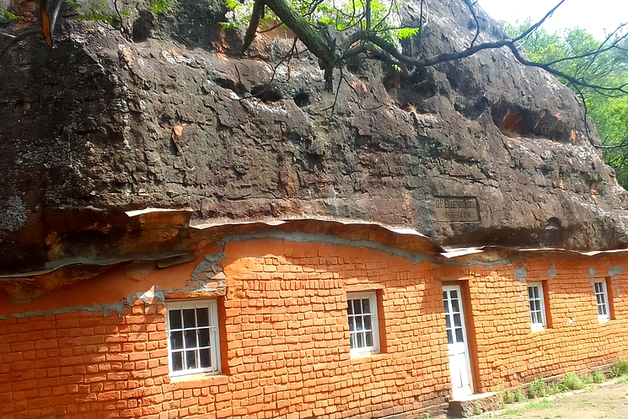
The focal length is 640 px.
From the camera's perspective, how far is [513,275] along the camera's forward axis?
11.9m

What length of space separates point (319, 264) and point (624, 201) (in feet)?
32.8

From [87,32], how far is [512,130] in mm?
9257

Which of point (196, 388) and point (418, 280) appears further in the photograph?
point (418, 280)

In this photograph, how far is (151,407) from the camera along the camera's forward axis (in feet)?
23.0

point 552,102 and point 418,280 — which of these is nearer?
point 418,280

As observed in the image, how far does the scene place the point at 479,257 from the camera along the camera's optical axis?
11244 mm

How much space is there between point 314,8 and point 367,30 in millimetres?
1113

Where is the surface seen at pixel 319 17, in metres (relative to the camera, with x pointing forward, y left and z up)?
(8.09, -0.06, 2.38)

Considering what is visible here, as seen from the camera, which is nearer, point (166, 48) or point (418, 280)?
point (166, 48)

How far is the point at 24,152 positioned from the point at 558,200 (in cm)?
1029

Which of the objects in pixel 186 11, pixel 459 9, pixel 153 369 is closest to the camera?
pixel 153 369

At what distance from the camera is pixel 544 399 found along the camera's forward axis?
1146 centimetres

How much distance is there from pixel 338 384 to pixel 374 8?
4.97 meters

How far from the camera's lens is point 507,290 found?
11691 millimetres

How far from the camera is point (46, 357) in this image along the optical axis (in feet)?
22.2

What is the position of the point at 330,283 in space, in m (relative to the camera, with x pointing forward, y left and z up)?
(8.91, -0.24, -1.05)

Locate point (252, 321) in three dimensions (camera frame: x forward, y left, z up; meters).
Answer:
(7.98, 0.78, -1.42)

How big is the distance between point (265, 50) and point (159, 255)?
3500mm

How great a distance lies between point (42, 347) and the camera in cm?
677

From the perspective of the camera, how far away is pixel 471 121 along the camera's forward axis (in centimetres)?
1194

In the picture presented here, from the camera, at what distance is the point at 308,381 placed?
8445mm

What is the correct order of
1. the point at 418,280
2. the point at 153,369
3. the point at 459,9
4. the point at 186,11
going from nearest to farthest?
the point at 153,369 → the point at 186,11 → the point at 418,280 → the point at 459,9
